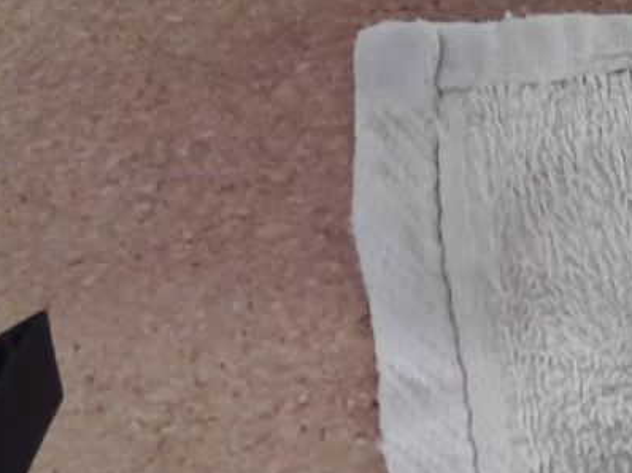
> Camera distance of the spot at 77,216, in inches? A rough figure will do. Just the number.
5
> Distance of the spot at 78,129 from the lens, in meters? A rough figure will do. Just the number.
0.14
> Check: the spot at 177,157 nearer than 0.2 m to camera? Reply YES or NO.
YES
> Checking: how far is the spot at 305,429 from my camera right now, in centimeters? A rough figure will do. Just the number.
13
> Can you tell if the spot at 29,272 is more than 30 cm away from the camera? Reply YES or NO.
NO
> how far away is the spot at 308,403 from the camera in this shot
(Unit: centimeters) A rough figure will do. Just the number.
13
